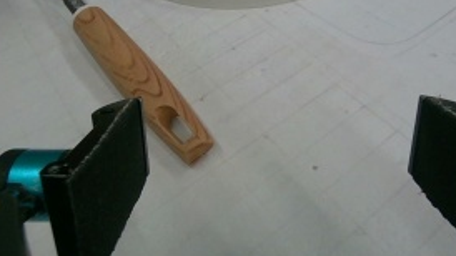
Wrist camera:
What gripper opening do I need for the wooden handle located at (138, 80) in cm? Round it. Spell it out. two centimetres
